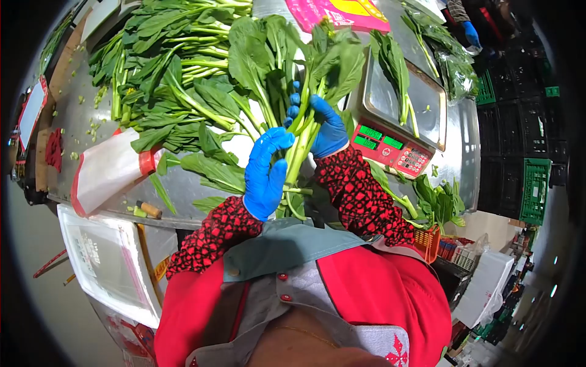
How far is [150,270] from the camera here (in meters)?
0.428

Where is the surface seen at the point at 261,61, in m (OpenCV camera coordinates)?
(-0.078, -0.282, 0.381)

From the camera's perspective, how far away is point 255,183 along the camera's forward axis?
0.885 feet

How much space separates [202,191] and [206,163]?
0.269 feet

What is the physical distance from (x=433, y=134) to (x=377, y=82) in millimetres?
228

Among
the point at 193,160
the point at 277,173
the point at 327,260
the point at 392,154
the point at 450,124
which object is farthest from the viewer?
the point at 450,124

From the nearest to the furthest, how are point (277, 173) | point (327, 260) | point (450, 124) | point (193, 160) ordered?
point (327, 260), point (277, 173), point (193, 160), point (450, 124)

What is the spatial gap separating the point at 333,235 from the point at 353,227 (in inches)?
4.35

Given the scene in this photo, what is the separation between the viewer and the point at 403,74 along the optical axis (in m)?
0.354

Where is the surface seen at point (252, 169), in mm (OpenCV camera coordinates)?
(-62, -15, 274)

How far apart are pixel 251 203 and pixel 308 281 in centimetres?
14.5

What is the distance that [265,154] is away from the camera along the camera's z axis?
26.8 cm

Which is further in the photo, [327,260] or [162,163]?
[162,163]

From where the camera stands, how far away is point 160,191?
0.410 meters

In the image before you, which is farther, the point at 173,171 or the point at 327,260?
the point at 173,171

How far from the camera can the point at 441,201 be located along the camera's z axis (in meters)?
0.478

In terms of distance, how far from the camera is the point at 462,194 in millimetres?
587

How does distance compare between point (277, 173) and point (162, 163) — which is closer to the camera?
point (277, 173)

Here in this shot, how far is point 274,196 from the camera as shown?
0.895 ft

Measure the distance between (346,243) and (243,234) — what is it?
166mm

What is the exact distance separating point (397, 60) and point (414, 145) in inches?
9.18

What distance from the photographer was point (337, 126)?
27.5 centimetres

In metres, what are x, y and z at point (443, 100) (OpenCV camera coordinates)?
(0.468, -0.248, 0.409)
